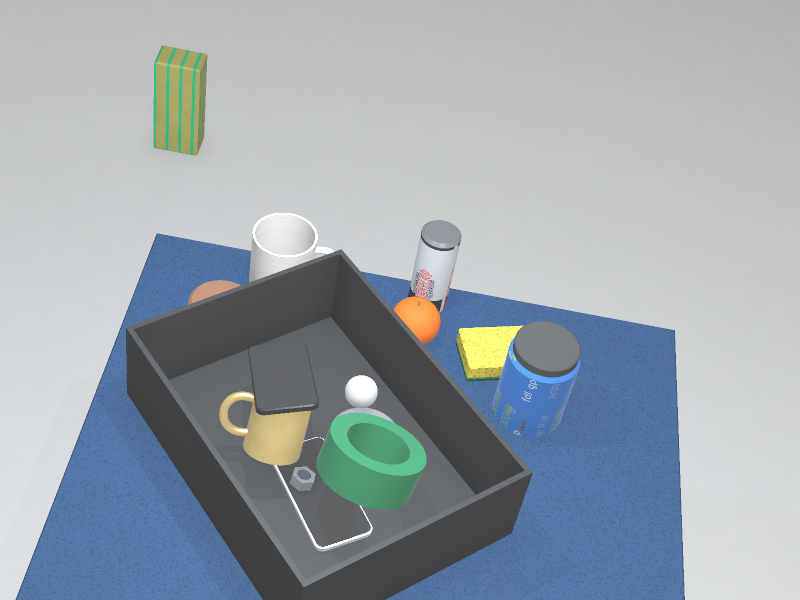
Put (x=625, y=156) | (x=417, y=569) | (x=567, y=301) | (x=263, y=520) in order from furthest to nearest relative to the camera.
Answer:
(x=625, y=156) > (x=567, y=301) > (x=417, y=569) > (x=263, y=520)

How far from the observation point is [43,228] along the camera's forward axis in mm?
2856

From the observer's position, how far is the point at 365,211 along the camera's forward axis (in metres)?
3.041

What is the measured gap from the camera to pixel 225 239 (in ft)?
9.551

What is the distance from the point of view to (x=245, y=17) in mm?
3521

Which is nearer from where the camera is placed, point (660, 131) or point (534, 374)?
point (534, 374)

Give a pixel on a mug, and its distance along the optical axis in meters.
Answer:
[268,432], 1.503 meters

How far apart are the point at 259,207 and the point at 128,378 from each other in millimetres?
1453

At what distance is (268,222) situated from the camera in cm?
172.7

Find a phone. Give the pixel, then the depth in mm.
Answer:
(282, 378), 1511 mm

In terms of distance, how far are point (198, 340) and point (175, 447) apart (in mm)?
154

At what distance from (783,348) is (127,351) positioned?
1807 mm

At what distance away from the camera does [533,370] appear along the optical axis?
156.0cm

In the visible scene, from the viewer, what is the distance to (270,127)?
10.527 ft

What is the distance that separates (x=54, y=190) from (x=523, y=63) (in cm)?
133.2

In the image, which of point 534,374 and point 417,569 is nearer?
point 417,569

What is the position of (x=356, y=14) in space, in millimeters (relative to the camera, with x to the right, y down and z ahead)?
(-120, -790, 3605)

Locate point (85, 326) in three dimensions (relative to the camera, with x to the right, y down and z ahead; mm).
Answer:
(-646, 54, 2676)

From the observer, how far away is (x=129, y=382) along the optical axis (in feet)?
5.192
